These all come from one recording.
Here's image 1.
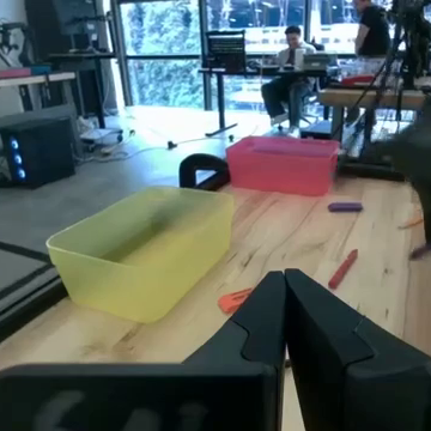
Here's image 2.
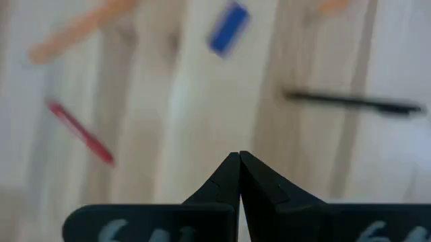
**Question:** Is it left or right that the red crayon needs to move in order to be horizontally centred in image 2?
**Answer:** right

